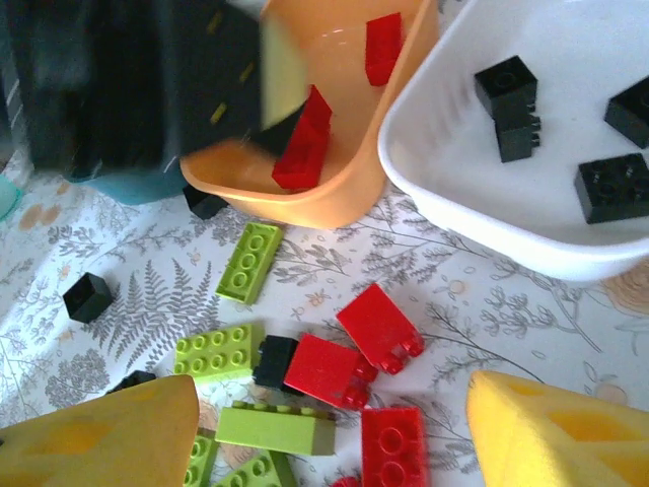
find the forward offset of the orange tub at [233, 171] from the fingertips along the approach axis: Approximately 279 millimeters
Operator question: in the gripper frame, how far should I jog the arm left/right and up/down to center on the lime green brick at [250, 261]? Left: 60 millimeters, then down: 73 millimeters
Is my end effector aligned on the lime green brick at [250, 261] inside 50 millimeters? No
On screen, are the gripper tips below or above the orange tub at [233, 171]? Below
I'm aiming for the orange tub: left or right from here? Left
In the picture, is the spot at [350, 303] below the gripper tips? No
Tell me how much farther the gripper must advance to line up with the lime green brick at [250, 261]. Approximately 208 millimeters
